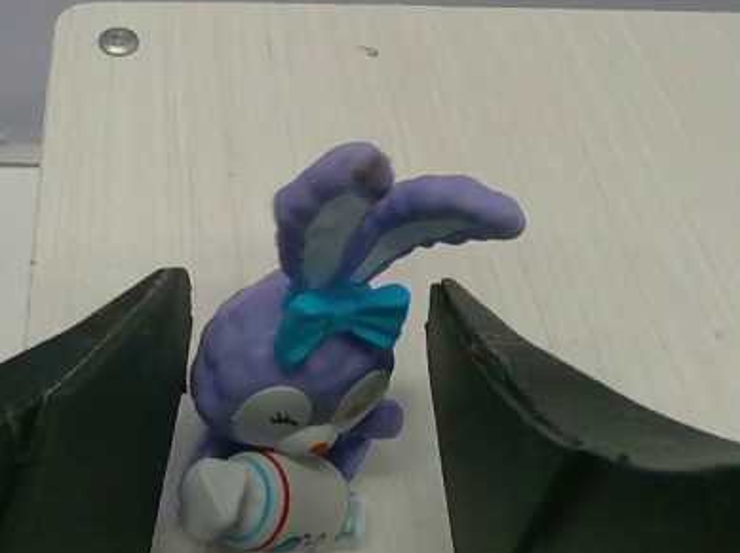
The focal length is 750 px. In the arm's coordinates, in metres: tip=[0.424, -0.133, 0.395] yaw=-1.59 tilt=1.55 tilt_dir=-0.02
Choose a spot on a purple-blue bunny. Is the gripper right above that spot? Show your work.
Purple-blue bunny: pixel (299, 371)
Going straight down, the gripper lands at: (288, 366)
Gap right in the picture ≈ -0.002 m
Gap up in the picture ≈ -0.025 m
Picture right, in the arm's axes = (cos(yaw), sin(yaw)) = (cos(-1.59), sin(-1.59)) = (-0.019, -1.000)
Picture up, in the arm's axes = (-sin(yaw), cos(yaw)) = (1.000, -0.019)
Move = gap right × picture right + gap up × picture up = -0.002 × (-0.019, -1.000) + (-0.025) × (1.000, -0.019) = (-0.025, 0.002) m
Target = tip + move = (0.424, -0.133) + (-0.025, 0.002) = (0.399, -0.131) m
Distance to move = √((-0.025)² + 0.002²) = 0.025 m
Lined up (within 0.02 m)? 0.025 ≥ 0.02, so no
